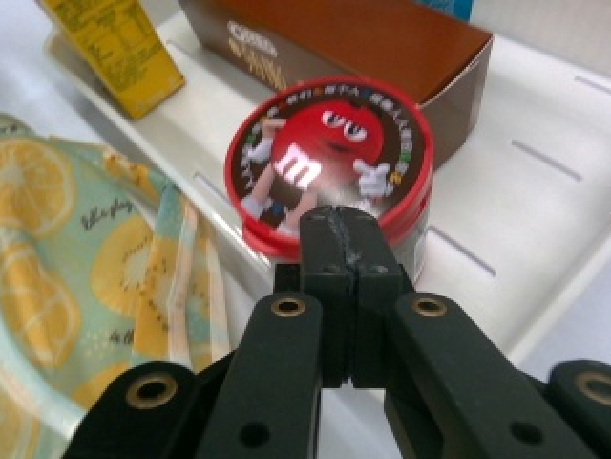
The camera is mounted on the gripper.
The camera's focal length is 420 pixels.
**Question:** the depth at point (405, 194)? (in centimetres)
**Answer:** 10.3 centimetres.

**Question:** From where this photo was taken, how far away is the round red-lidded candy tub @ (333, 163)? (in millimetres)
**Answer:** 122 millimetres.

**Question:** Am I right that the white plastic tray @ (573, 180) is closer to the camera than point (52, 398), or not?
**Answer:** No.

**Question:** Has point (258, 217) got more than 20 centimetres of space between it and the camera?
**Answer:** No.

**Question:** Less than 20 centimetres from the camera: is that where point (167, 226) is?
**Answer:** Yes.

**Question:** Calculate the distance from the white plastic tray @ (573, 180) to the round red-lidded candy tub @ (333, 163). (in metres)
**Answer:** 0.131 metres.

